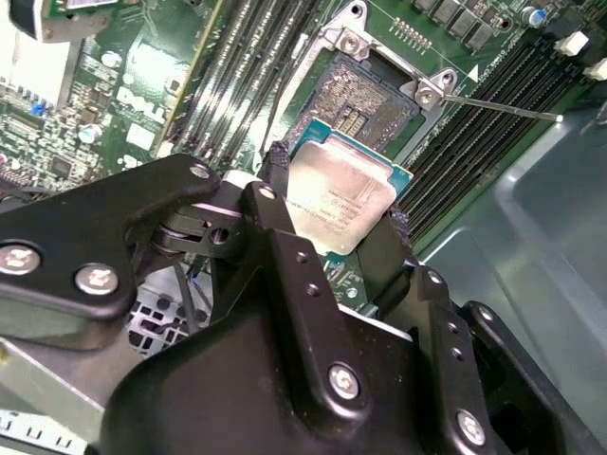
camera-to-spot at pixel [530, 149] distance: 20.5 cm
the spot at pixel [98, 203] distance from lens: 7.6 cm
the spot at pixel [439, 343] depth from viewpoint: 8.5 cm
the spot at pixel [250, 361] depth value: 6.4 cm
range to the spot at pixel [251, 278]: 9.0 cm
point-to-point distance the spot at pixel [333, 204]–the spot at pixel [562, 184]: 11.8 cm
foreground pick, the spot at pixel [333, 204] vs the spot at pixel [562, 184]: The spot at pixel [333, 204]
